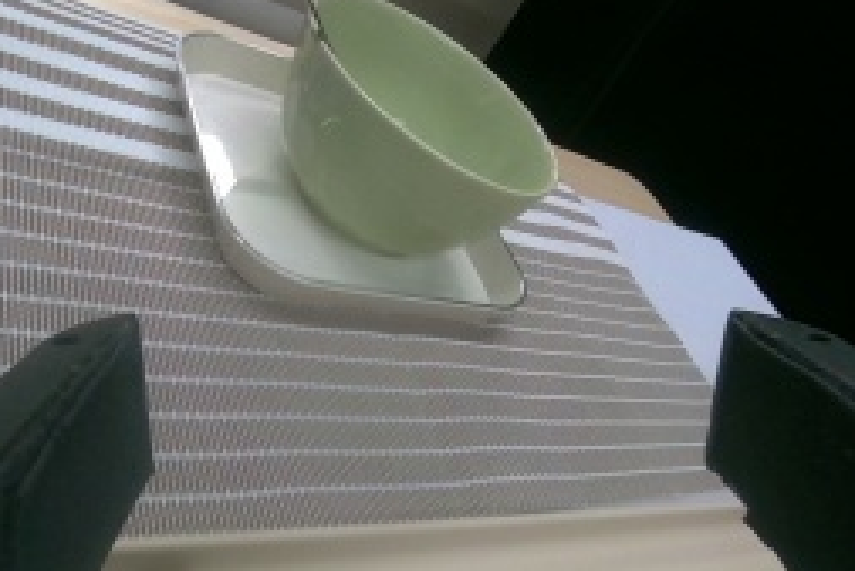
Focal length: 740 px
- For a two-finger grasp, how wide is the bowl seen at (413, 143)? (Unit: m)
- I'd put it at 0.099 metres.
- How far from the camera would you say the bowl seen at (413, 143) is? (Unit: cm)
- Roughly 24.9 centimetres from the viewpoint.
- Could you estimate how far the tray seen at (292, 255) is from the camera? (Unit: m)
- Around 0.282 metres.
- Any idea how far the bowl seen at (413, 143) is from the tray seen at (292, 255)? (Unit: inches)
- The distance is about 2.6 inches.
